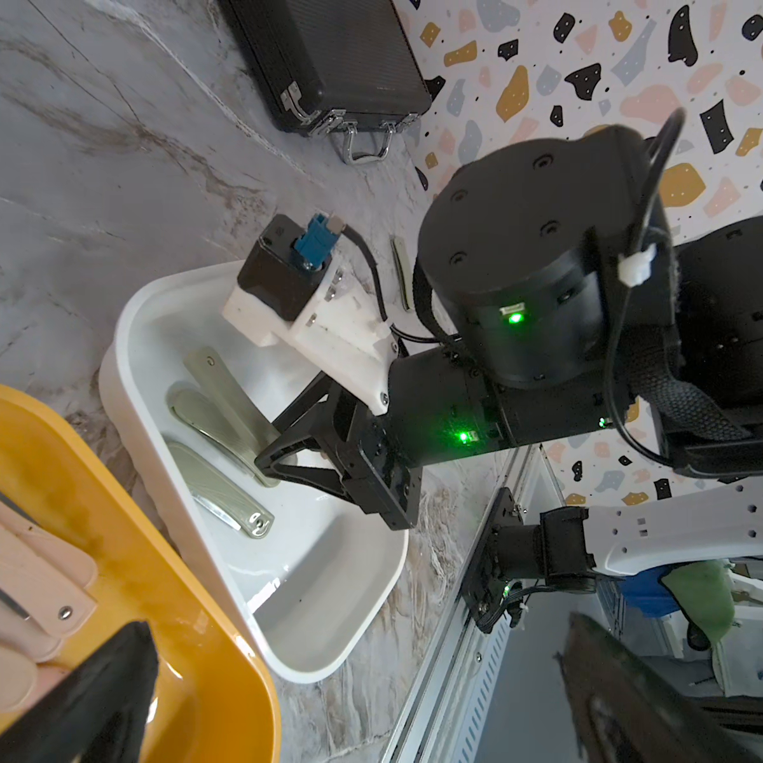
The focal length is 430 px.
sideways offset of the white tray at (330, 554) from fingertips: Left by 2.4 cm.
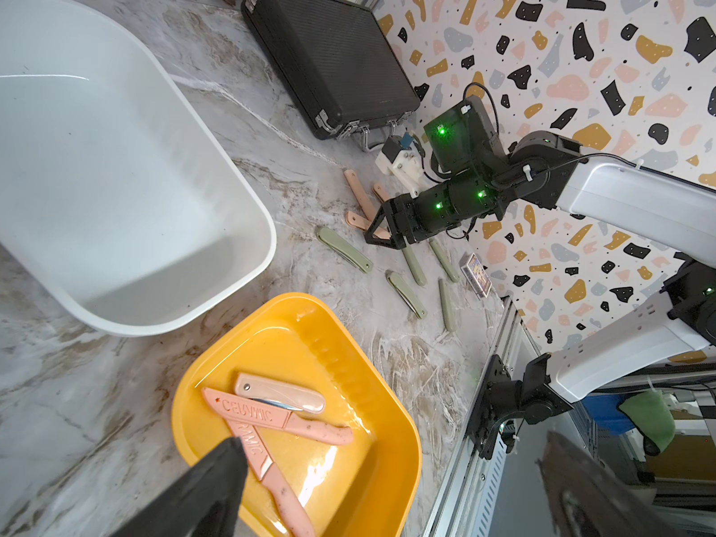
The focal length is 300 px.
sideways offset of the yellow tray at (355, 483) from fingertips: Left by 4.3 cm.
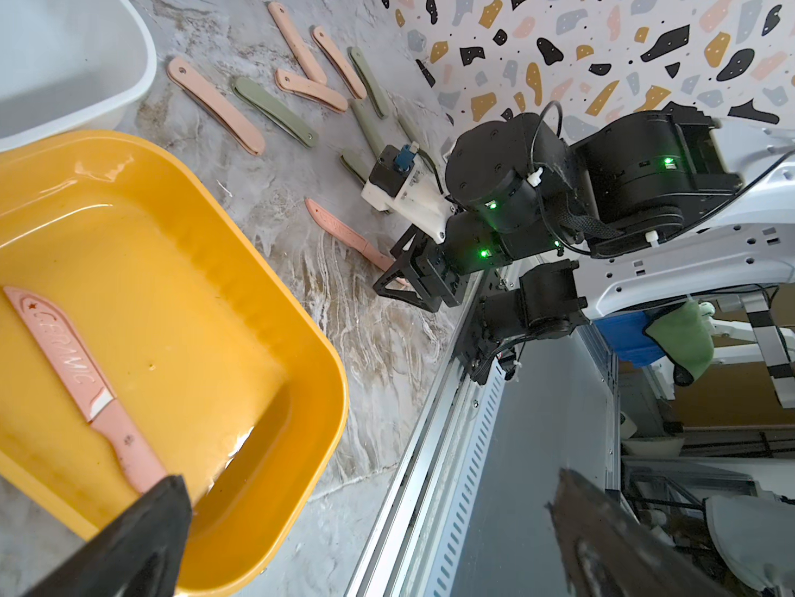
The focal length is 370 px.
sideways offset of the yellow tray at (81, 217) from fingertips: Left by 19.3 cm.
